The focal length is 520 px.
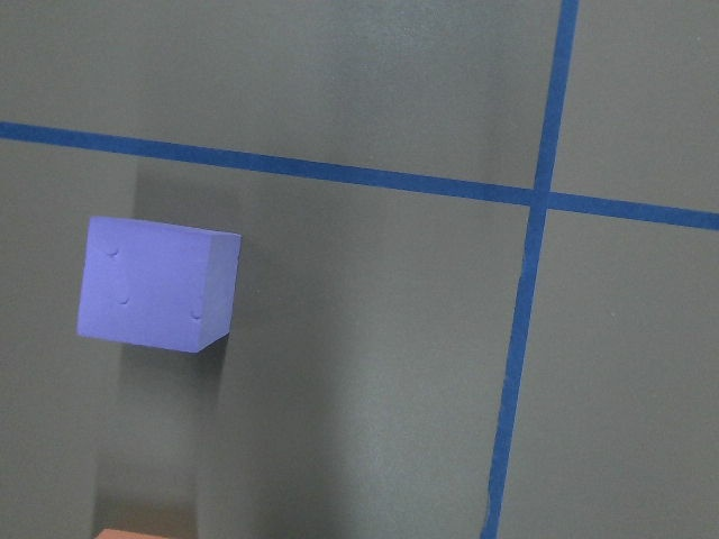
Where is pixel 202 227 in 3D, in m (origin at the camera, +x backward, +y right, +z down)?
(-0.312, -0.095, -0.024)

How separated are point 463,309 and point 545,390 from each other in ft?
0.230

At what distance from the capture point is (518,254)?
309mm

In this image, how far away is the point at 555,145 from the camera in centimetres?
30.5

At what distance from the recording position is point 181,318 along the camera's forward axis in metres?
0.255

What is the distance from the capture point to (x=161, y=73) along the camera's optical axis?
1.009ft

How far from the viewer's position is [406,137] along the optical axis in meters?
0.306

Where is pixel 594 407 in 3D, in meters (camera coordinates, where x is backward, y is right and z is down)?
(-0.313, 0.142, 0.084)

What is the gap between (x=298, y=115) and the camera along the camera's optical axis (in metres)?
0.307

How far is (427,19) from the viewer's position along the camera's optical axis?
11.90 inches

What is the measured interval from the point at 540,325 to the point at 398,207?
0.364ft

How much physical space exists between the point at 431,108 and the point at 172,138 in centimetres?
15.5

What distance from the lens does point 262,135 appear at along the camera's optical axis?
308 millimetres

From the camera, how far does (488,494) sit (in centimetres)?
31.7

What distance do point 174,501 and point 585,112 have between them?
1.124 feet

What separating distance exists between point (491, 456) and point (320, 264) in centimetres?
15.6

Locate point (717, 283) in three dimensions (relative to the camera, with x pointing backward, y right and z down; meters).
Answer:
(-0.307, 0.213, 0.010)

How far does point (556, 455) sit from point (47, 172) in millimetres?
353
